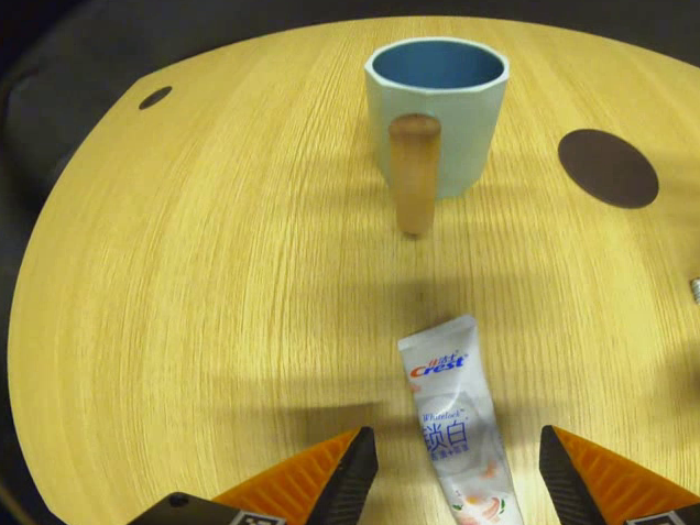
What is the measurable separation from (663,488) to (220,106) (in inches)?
18.75

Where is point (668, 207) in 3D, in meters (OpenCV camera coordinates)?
(0.236, -0.059, 0.186)

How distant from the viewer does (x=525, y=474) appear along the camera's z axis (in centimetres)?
13.5

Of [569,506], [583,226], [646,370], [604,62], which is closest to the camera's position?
[569,506]

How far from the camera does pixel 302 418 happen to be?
0.173m

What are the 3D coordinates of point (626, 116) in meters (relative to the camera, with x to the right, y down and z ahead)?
(0.252, -0.180, 0.241)

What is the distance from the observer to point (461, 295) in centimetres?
18.7

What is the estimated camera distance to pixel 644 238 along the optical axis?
0.178 meters

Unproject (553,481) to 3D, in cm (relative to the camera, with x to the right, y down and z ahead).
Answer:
(7.2, 9.8, 9.4)

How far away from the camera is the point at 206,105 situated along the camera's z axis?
362 mm

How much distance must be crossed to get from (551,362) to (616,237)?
0.111m

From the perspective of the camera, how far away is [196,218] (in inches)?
10.15

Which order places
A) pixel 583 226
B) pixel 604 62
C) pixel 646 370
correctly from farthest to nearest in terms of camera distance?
pixel 604 62, pixel 583 226, pixel 646 370

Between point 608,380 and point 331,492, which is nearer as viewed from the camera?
point 331,492

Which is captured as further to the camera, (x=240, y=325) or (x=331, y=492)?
(x=240, y=325)

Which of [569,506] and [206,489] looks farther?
[206,489]

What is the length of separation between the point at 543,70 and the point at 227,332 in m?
0.404

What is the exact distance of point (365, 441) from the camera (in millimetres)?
132

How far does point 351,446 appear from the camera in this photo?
125mm

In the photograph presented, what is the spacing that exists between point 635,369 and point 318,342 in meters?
0.185

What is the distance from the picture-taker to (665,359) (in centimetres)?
13.9

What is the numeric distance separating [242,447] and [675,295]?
29.3 cm
